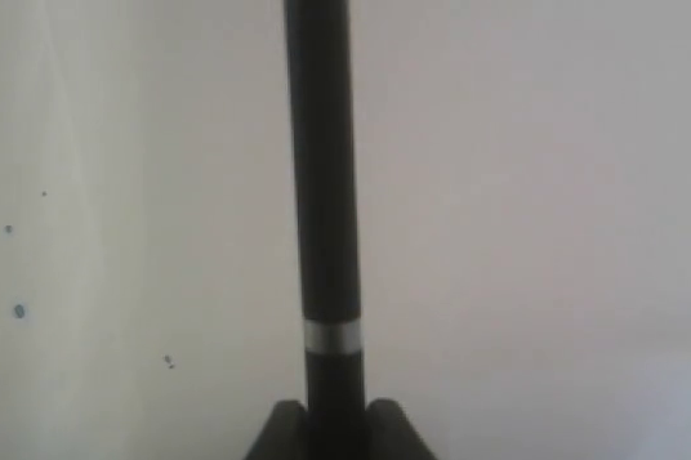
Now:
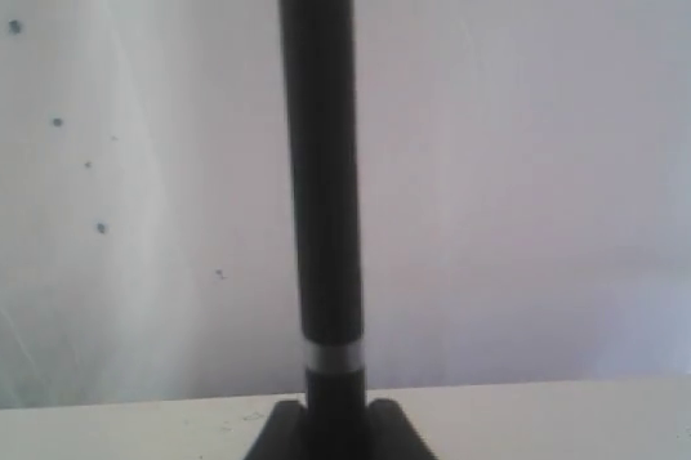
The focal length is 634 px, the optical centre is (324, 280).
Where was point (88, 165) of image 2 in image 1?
[8, 229]
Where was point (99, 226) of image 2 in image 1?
[17, 308]
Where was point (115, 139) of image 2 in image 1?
[44, 196]
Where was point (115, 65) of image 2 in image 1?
[49, 105]
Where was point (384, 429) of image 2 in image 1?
on the gripper
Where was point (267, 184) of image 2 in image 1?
[229, 248]
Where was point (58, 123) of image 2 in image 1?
out of view
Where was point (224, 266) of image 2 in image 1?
[174, 354]
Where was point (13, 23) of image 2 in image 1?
out of view
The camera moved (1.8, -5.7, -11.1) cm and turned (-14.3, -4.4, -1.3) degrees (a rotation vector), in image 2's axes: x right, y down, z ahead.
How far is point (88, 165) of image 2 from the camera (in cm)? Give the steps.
Match in image 1: (8, 229)
Lens distortion: small
With the camera's turn undone = (8, 229) rotated by (14.3, 4.4, 1.3) degrees = (55, 61)
Shift in y = 61 - 165 = -104 px
Pixels from centre = 61 - 280 = -219 px
Depth = (focal length * move down - pixels from centre * move ahead) / shift = (634 * (-5.7) - (-219) * (-11.1)) / (-104) = (-3613.8 - 2430.9) / (-104) = -6044.7 / (-104) = 58.1 cm
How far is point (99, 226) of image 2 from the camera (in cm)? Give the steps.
Match in image 1: (17, 308)
Lens distortion: small
With the camera's turn undone = (17, 308) rotated by (14.3, 4.4, 1.3) degrees = (71, 143)
Shift in y = 143 - 226 = -83 px
Pixels from centre = 143 - 280 = -137 px
Depth = (focal length * move down - pixels from centre * move ahead) / shift = (634 * (-5.7) - (-137) * (-11.1)) / (-83) = (-3613.8 - 1520.7) / (-83) = -5134.5 / (-83) = 61.9 cm
